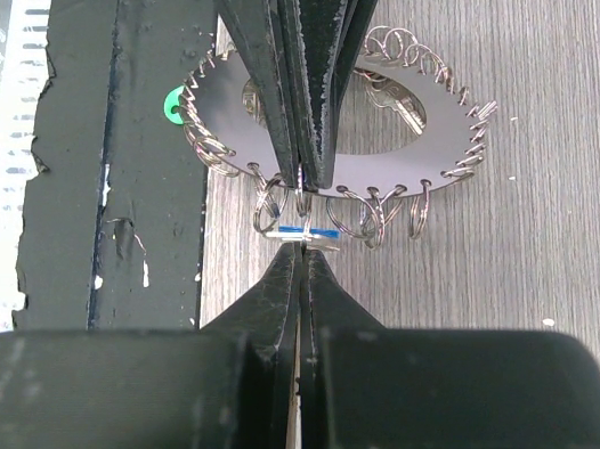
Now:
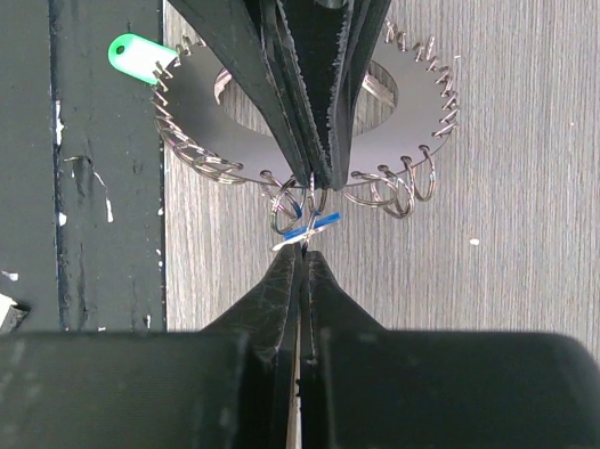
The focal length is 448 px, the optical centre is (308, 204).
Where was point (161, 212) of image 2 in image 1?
[198, 278]
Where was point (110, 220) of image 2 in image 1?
[145, 285]
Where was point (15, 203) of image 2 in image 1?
[54, 264]
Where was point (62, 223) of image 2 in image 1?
[97, 287]
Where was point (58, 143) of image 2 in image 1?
[103, 204]
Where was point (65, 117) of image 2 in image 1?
[113, 180]
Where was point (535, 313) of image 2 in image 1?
out of view
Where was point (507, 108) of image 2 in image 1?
[574, 172]
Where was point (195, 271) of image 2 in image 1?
hidden
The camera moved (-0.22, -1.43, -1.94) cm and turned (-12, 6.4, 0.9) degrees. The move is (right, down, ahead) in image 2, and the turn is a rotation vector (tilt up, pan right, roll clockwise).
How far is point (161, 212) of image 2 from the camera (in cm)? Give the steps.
Same point in image 1: (198, 278)
Lens distortion: small
With the camera's turn undone = (198, 278) rotated by (12, -6.4, -0.9) degrees = (145, 186)
Shift in y = 186 - 212 = -26 px
Pixels from centre = 186 - 204 = -18 px
Depth = (focal length * move down - pixels from centre * move ahead) / shift = (448 * (-1.43) - (-18) * (-1.94)) / (-26) = (-640.64 - 34.92) / (-26) = -675.56 / (-26) = 26.0 cm
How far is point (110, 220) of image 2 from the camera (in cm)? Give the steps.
Same point in image 1: (145, 285)
Lens distortion: small
With the camera's turn undone = (145, 285) rotated by (12, -6.4, -0.9) degrees = (89, 195)
Shift in y = 195 - 220 = -25 px
Pixels from centre = 195 - 204 = -9 px
Depth = (focal length * move down - pixels from centre * move ahead) / shift = (448 * (-1.43) - (-9) * (-1.94)) / (-25) = (-640.64 - 17.46) / (-25) = -658.1 / (-25) = 26.3 cm
